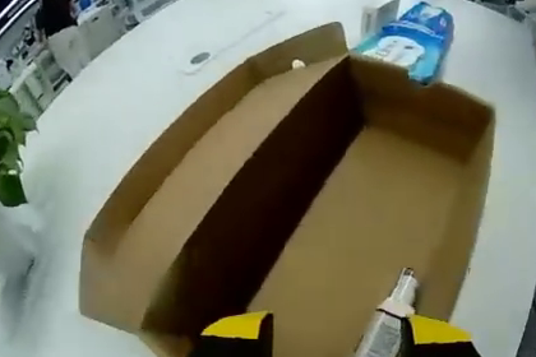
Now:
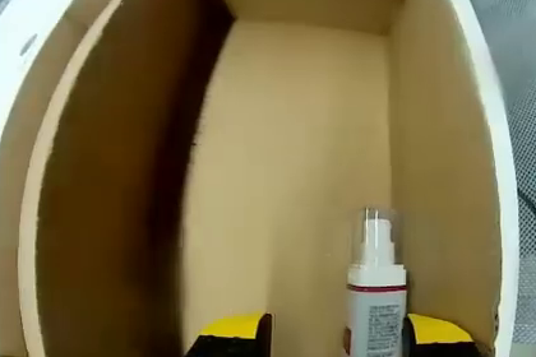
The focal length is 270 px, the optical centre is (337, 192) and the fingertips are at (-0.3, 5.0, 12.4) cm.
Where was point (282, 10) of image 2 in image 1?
[398, 127]
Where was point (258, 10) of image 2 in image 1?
[382, 121]
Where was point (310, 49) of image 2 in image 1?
[409, 161]
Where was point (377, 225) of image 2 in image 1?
[409, 280]
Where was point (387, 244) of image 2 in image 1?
[410, 292]
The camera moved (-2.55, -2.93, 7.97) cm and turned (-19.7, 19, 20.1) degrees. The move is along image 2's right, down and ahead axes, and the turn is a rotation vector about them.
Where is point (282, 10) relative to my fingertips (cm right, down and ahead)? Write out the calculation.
Match in image 1: (398, 127)
Lens distortion: too large to triangulate
Depth ≈ 16.5 cm
Right of the camera ≈ -4.1 cm
Down from the camera ≈ -13.6 cm
Offset = (right, down, depth) − fingertips = (-4.1, -13.6, 16.5) − (-0.3, 5.0, 12.4) = (-3.8, -18.6, 4.1) cm
Between the fingers? no
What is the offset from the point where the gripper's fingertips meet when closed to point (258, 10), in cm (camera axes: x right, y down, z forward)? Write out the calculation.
Match in image 1: (382, 121)
Lens distortion: too large to triangulate
Depth ≈ 16.2 cm
Right of the camera ≈ -6.0 cm
Down from the camera ≈ -13.7 cm
Offset = (right, down, depth) − fingertips = (-6.0, -13.7, 16.2) − (-0.3, 5.0, 12.4) = (-5.7, -18.7, 3.8) cm
Between the fingers? no
